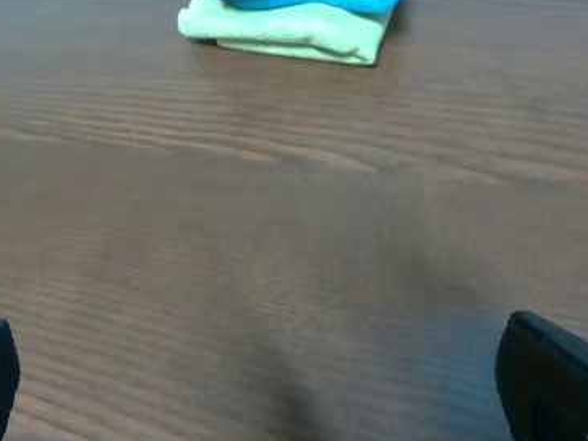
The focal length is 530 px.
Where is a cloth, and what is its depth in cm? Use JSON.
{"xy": [305, 31], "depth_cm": 38.5}
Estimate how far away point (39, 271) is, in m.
0.29
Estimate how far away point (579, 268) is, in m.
0.25
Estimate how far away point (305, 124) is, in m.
0.35
